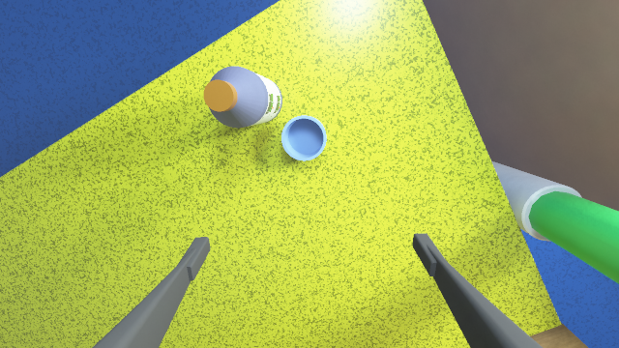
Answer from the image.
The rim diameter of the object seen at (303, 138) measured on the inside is 5.7 centimeters.
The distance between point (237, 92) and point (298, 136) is 17.2 centimeters.
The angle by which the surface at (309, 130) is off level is 0 degrees.
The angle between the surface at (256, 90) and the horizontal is 59 degrees.
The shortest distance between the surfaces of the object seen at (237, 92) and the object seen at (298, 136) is 2.2 centimeters.
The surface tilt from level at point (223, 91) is 0 degrees.
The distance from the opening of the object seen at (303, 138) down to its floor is 3.3 centimeters.
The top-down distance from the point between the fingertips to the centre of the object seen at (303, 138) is 3.6 centimeters.
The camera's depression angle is 77 degrees.
